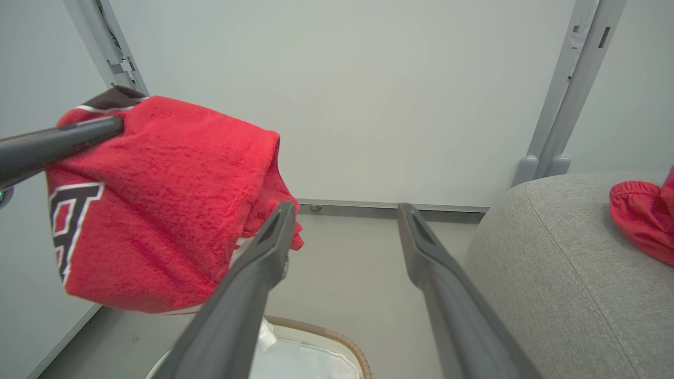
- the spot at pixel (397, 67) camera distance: 525 mm
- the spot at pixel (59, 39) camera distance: 443 mm
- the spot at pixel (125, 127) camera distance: 154 mm
